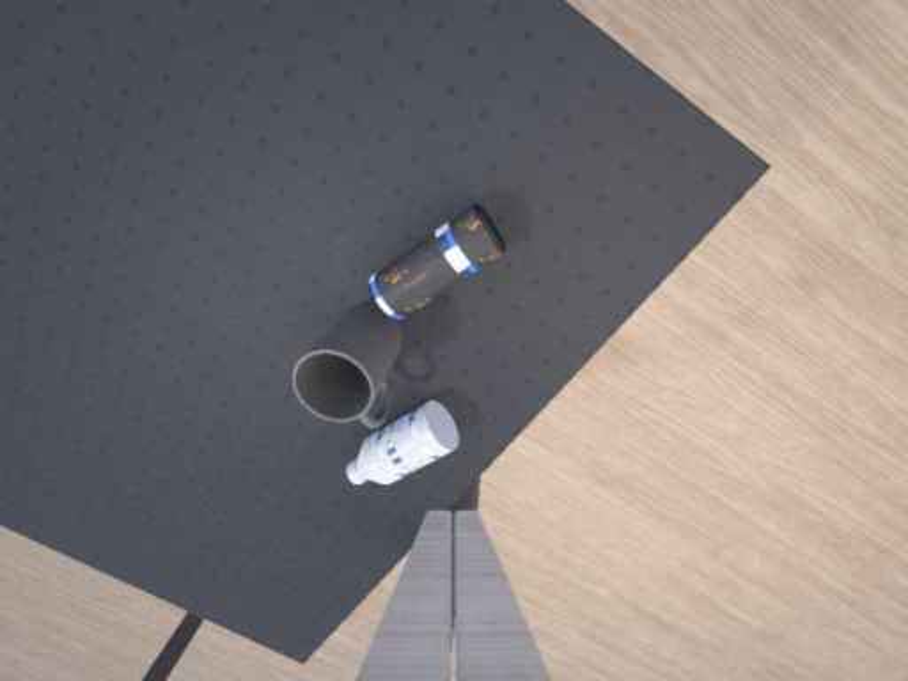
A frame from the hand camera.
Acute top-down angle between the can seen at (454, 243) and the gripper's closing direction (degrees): 35 degrees
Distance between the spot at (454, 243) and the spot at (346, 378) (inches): 7.7 inches
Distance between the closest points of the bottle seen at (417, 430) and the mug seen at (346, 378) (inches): 1.1 inches
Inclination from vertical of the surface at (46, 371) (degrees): 90 degrees
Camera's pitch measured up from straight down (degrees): 27 degrees
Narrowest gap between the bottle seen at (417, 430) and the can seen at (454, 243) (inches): 4.3 inches
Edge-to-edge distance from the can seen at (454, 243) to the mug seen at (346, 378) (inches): 0.7 inches
